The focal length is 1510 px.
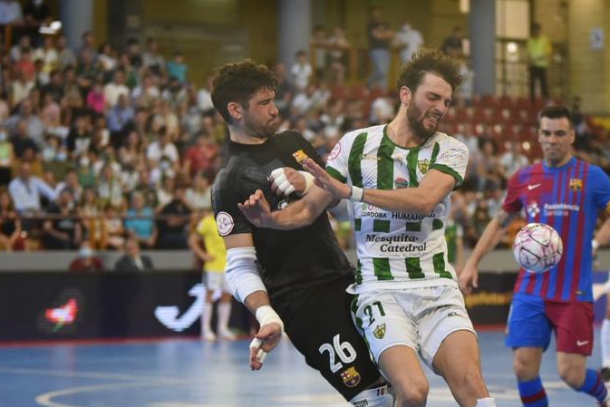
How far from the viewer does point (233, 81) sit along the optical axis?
751 centimetres

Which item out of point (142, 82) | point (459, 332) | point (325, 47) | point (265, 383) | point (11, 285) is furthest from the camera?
point (325, 47)

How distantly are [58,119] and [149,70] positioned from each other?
332 cm

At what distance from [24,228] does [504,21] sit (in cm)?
2132

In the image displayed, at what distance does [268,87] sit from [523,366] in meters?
3.41

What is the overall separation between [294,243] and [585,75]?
34356mm

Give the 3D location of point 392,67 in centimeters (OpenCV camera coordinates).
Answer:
(214, -334, 3711)

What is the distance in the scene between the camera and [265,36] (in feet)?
130

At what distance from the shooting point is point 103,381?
644 inches

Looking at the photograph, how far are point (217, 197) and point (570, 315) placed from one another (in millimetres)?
3549

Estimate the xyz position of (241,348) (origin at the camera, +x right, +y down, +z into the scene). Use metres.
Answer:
(-0.90, 2.05, 21.38)

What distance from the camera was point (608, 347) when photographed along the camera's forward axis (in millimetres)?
14820

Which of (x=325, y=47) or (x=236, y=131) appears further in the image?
(x=325, y=47)

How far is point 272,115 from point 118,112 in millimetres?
18908

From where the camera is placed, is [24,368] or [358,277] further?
[24,368]

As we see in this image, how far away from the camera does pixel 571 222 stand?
10428 mm

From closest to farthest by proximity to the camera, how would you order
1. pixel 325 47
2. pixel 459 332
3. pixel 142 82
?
pixel 459 332 < pixel 142 82 < pixel 325 47

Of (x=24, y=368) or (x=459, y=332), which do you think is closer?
(x=459, y=332)

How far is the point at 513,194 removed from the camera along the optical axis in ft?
35.2

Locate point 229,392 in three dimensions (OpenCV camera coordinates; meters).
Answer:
(-0.75, 1.87, 15.00)

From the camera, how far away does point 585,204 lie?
1045cm

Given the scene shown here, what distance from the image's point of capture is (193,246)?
23138mm

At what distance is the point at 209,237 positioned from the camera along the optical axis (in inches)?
904
